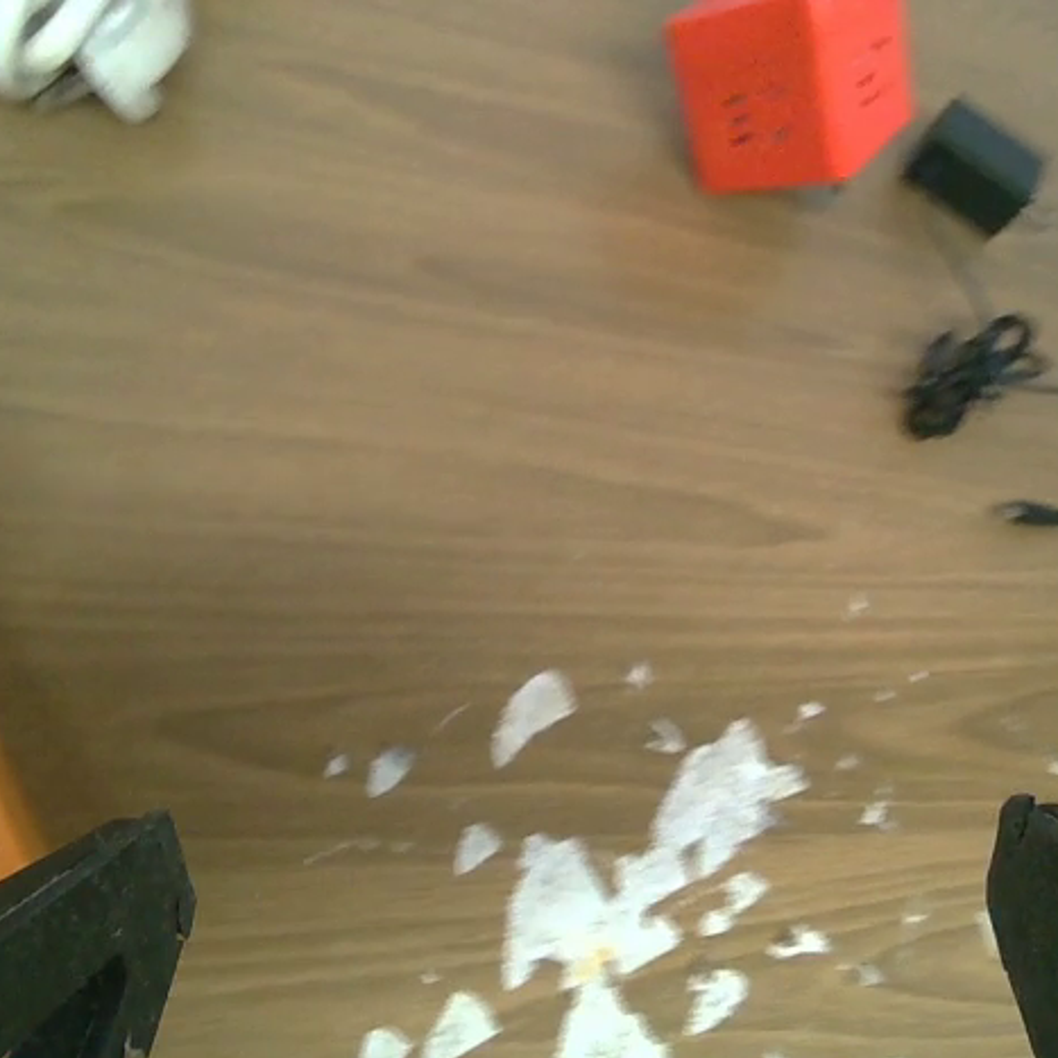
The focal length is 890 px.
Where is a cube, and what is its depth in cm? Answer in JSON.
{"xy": [794, 84], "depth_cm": 27.9}
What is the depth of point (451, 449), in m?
0.250
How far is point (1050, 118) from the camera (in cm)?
44.1
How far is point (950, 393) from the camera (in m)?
0.309
